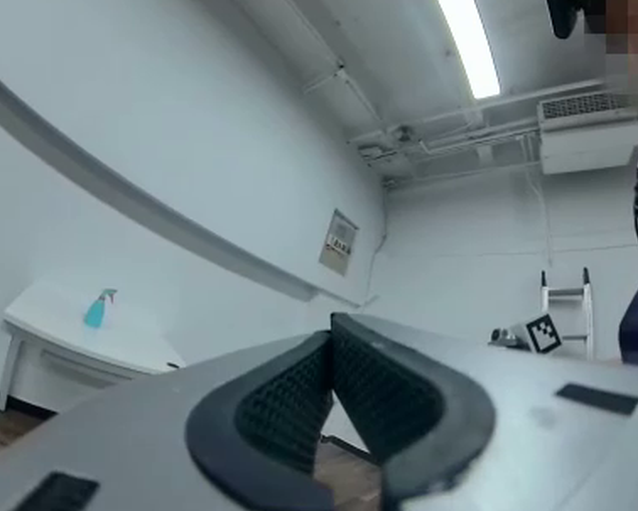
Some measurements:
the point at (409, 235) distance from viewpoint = 2.855 m
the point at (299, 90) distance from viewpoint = 1.977 m
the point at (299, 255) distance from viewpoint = 2.108 m
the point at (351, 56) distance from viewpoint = 1.787 m
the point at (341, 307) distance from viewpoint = 2.681 m
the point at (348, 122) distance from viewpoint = 2.399 m
